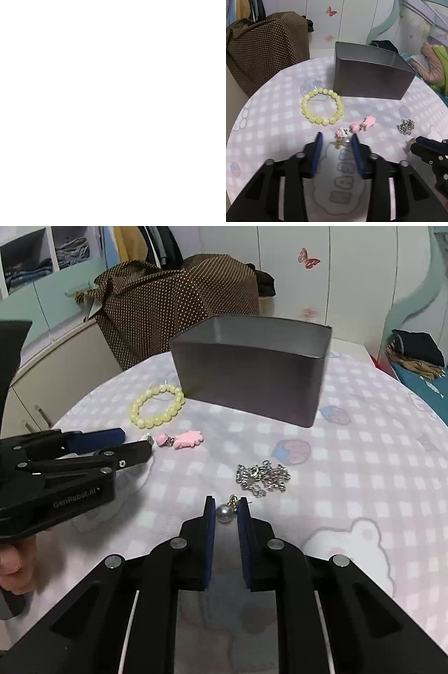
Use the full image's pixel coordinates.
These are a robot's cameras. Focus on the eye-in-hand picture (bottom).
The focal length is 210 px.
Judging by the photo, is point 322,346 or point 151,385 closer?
point 322,346

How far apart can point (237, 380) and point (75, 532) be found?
19.2 centimetres

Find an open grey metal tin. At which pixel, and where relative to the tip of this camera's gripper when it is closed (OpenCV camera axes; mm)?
(253, 381), offset (23, -94, 40)

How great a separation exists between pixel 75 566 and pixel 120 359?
2.934ft

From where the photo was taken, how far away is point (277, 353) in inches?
5.51

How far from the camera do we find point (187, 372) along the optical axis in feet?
0.651

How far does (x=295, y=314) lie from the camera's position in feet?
3.388

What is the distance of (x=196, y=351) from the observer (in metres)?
0.173

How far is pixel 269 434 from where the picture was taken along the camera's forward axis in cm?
17.9

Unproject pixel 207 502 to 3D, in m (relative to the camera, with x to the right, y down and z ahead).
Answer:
(-0.009, 0.028, 0.113)

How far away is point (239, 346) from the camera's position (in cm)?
15.0

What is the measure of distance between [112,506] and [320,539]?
0.155 metres

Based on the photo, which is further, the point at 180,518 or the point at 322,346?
the point at 322,346

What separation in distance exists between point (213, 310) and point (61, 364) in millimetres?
568

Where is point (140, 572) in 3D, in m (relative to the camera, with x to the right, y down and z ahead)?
(-0.030, 0.043, 0.062)

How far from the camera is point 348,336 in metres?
0.989

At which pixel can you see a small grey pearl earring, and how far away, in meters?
(225, 513), 0.135 meters

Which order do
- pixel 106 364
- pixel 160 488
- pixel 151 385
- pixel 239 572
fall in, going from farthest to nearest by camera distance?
pixel 106 364 > pixel 151 385 > pixel 160 488 > pixel 239 572

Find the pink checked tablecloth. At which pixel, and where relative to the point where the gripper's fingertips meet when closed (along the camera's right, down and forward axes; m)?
(381, 450), offset (0.136, -0.037, 0.021)

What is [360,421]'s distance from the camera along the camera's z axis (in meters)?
0.175
